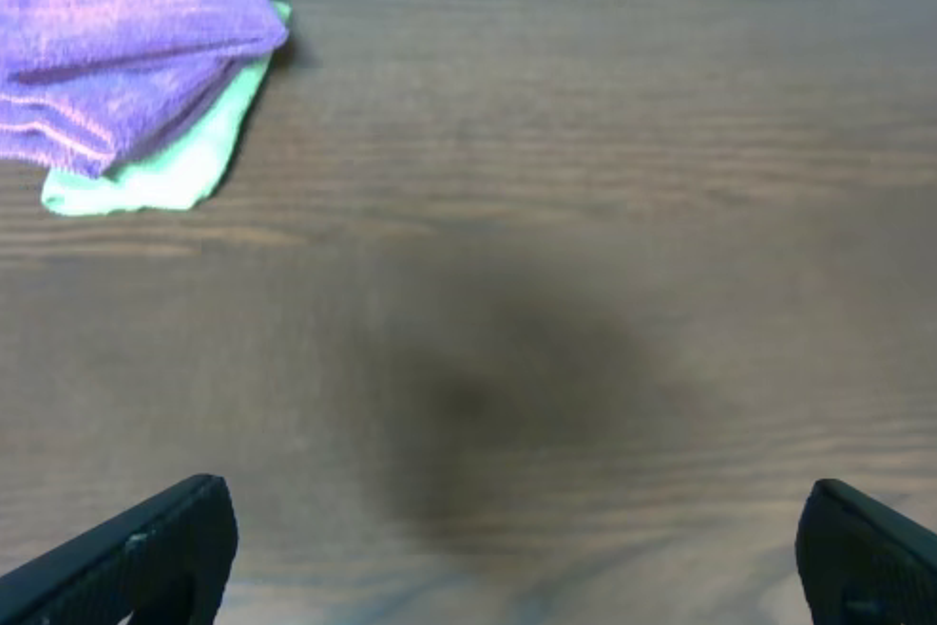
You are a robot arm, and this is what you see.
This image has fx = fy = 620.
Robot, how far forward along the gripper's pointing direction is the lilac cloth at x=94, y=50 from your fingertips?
0.262 meters or so.
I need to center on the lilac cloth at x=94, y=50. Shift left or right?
left
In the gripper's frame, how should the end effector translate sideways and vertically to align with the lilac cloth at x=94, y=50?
Shift 0.212 meters to the left and 0.045 meters up.
